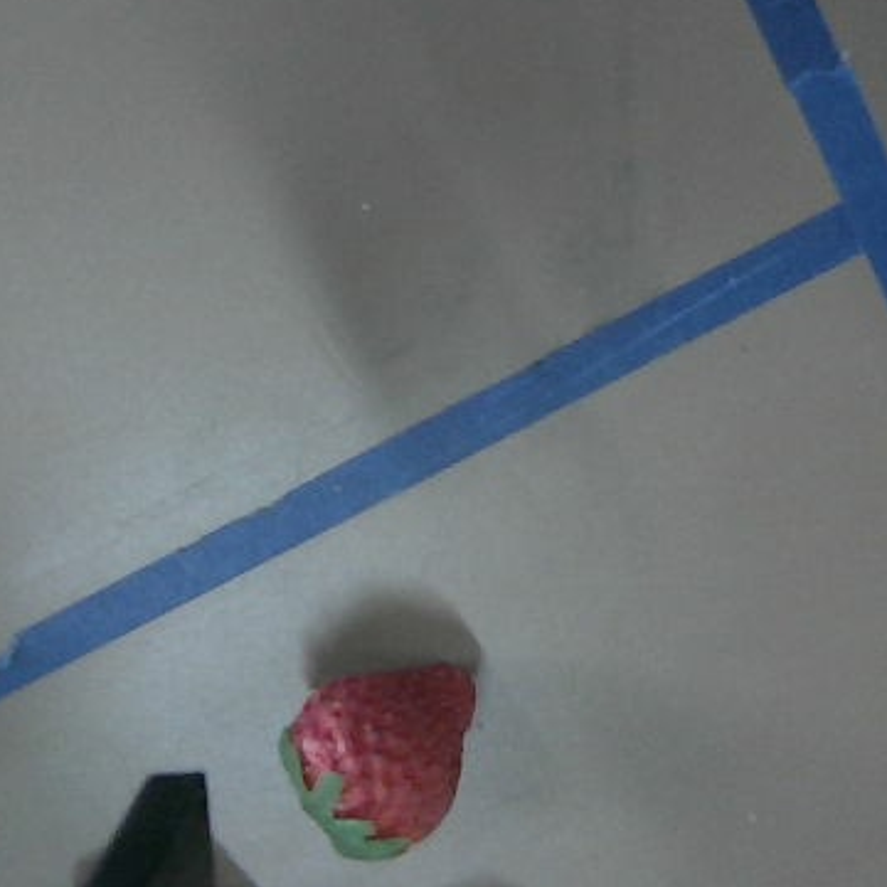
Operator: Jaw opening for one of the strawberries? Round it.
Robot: ~3 cm.
